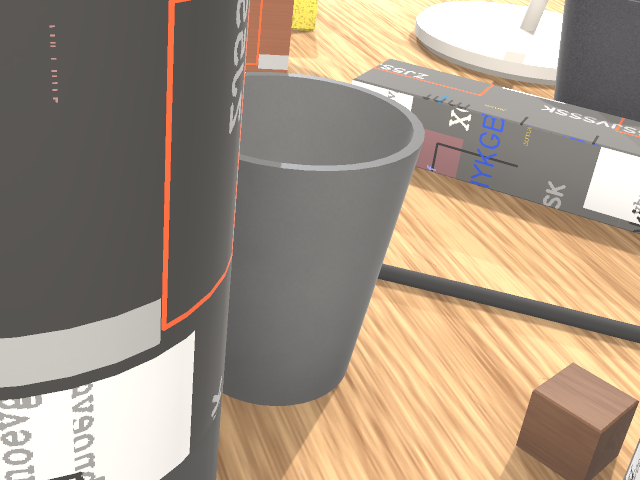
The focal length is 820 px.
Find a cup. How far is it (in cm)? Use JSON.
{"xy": [310, 229], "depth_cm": 20.2}
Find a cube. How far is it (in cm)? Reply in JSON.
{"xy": [576, 423], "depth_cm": 21.8}
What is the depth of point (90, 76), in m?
0.109
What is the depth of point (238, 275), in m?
0.212
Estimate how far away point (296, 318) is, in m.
0.219
